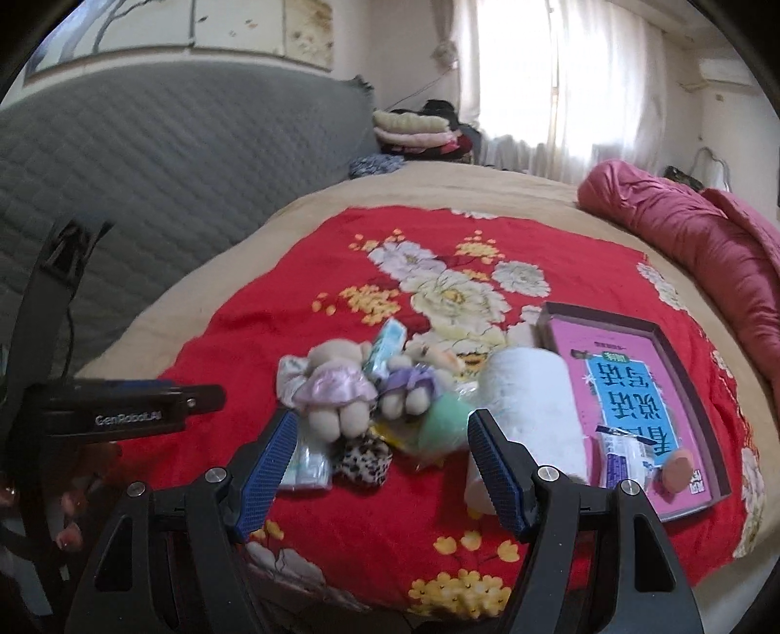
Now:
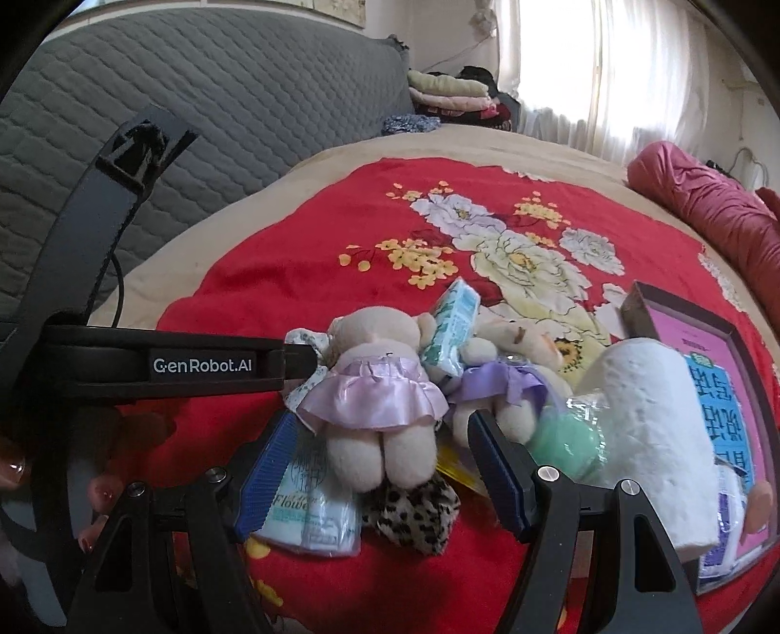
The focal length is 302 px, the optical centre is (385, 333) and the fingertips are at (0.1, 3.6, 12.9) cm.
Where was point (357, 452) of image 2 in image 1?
[325, 418]
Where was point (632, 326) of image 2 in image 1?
[542, 337]
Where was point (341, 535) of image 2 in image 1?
[319, 473]
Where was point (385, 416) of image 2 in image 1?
[338, 396]
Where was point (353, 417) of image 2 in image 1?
[321, 399]
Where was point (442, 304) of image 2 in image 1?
[379, 335]
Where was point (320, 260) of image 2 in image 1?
[298, 307]
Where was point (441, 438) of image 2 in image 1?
[377, 414]
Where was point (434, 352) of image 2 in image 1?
[370, 365]
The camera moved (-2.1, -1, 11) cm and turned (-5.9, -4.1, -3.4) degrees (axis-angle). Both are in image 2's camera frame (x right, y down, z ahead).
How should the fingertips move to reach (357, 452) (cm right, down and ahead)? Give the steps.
Match in image 1: (325, 418)
Lens distortion: small
With the camera's turn undone = (325, 418) rotated by (5.9, 4.1, 3.4) degrees = (344, 382)
Disparity in y = 382 - 452 = -70 px
Pixels from centre = 382 - 333 = 49 px
Depth = (focal length * move down - pixels from centre * move ahead) / disparity = (302 * (-1) - 49 * 11) / (-70) = (-302 - 539) / (-70) = -841 / (-70) = 12.0 cm
Right of the camera ≈ -1.2 cm
Down from the camera ≈ 5.0 cm
Offset = (right, down, depth) - fingertips = (-1.2, 5.0, 12.0) - (0.1, 3.6, 12.9) = (-1.3, 1.4, -0.9) cm
Between the fingers? maybe
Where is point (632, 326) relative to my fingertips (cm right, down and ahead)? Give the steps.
Match in image 1: (542, 337)
Lens distortion: too large to triangulate
Depth by eye ≈ 22.6 cm
Right of the camera ≈ 24.8 cm
Down from the camera ≈ -0.8 cm
Offset = (right, down, depth) - fingertips = (24.8, -0.8, 22.6) - (0.1, 3.6, 12.9) = (24.7, -4.4, 9.7) cm
Between the fingers? no
